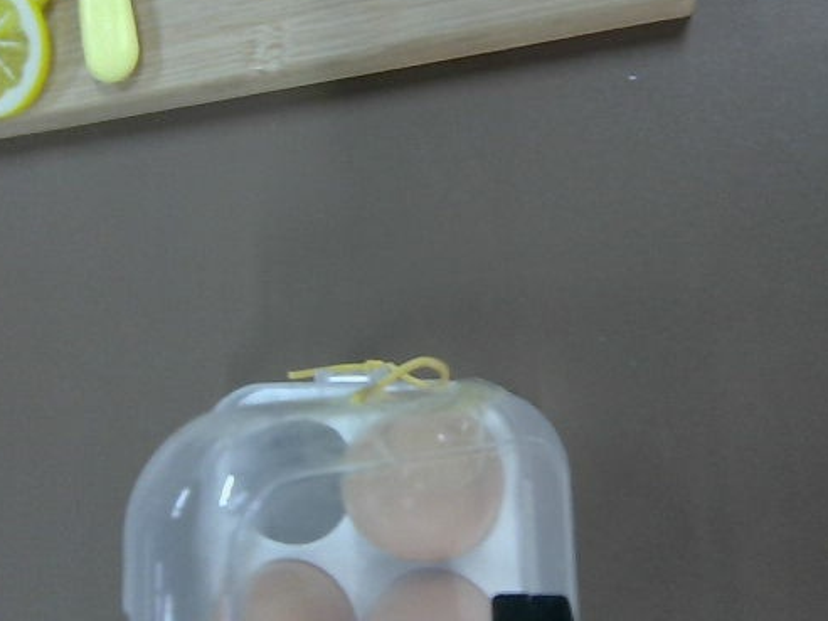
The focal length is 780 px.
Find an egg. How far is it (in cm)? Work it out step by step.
Pixel: (448, 477)
Opposite edges: (344, 485), (502, 485)
Span in pixels = 502 − 344 = 158 px
Physical span ≈ 4.4 cm
Distance = focal length × physical span / span in pixels = 780 × 4.4 / 158 = 21.7 cm
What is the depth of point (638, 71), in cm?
25.0
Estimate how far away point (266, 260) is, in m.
0.276
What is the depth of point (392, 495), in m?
0.213
